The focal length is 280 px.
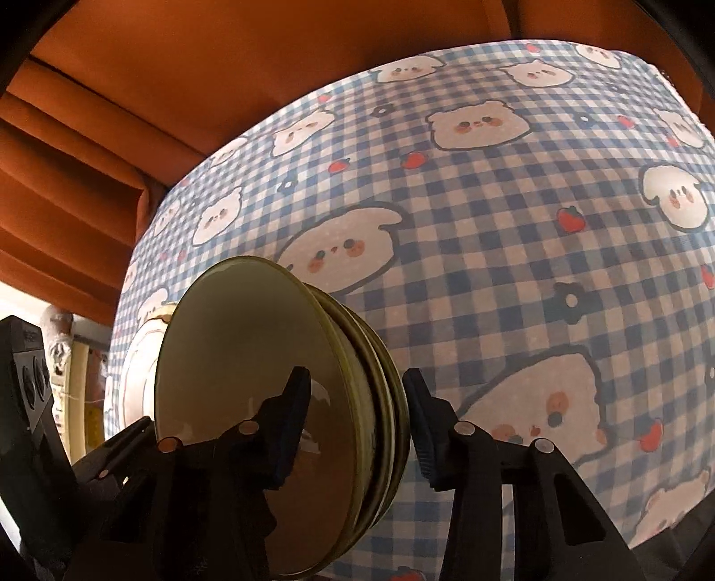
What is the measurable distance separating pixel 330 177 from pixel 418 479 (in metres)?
0.267

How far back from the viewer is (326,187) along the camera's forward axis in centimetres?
24.9

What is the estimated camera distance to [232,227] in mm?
299

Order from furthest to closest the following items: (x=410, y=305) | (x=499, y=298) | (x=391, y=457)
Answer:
(x=410, y=305) → (x=499, y=298) → (x=391, y=457)

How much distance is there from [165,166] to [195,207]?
0.617 ft

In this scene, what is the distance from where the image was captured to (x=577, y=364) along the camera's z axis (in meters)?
0.121

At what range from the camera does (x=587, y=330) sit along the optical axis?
123 millimetres

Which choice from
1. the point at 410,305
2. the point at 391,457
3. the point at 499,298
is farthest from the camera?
the point at 410,305

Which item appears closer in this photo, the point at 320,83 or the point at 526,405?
the point at 526,405

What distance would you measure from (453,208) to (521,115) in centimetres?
14.6

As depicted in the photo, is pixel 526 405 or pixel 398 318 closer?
pixel 526 405

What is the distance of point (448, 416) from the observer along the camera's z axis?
0.262ft

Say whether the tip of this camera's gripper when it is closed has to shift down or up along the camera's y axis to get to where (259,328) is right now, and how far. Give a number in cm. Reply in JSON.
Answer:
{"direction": "up", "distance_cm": 2.6}

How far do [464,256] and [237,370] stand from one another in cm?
15.6

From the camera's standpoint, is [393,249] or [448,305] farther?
[393,249]

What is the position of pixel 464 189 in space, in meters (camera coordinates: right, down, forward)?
(0.084, -0.091, 0.187)

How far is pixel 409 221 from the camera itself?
0.199m

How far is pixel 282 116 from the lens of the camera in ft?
1.178

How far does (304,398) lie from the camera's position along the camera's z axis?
9.8 cm

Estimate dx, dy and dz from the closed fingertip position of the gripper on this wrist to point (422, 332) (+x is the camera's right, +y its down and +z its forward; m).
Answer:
(0.041, -0.020, 0.040)

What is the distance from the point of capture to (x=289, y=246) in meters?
0.243

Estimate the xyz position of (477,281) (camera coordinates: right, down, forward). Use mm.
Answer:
(78, -16, 163)

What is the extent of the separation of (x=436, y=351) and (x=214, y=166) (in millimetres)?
479

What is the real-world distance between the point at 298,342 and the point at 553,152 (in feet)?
0.813

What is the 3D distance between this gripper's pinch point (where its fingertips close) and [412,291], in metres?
0.079

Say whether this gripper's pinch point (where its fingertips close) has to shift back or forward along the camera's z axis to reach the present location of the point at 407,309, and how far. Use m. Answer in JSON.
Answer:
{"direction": "forward", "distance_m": 0.049}

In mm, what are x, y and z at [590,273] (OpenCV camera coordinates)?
(153, -21, 129)
